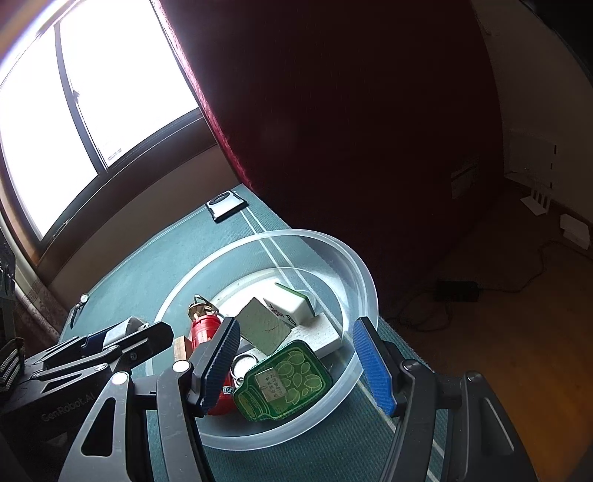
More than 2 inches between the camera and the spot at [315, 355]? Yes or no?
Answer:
yes
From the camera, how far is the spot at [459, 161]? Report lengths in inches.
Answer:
approximately 30.0 inches
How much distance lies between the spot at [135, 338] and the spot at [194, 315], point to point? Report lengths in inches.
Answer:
approximately 4.4 inches
